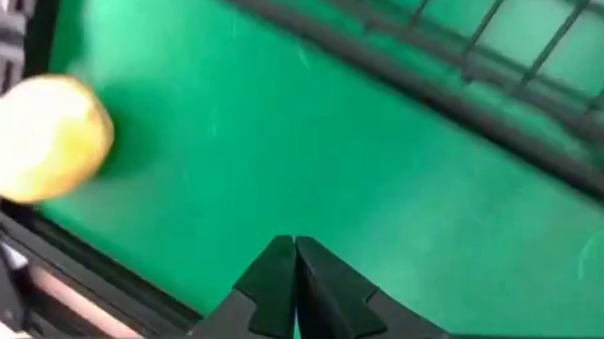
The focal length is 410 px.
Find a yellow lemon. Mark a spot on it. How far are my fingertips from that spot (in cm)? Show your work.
Where the fingertips would meet: at (298, 258), depth ≈ 11.0 cm
Yellow lemon: at (41, 138), depth ≈ 20.1 cm
Forward = object depth - fingertip depth = 20.1 - 11.0 = 9.1 cm
Right of the fingertips ≈ -11.7 cm
Down from the fingertips ≈ -4.2 cm
Straight-line distance = √(forward² + right² + down²) = √(9.1² + (-11.7)² + (-4.2)²) = 15.4 cm
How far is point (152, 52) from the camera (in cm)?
21.9
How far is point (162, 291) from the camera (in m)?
0.251
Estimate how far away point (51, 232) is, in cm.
26.7
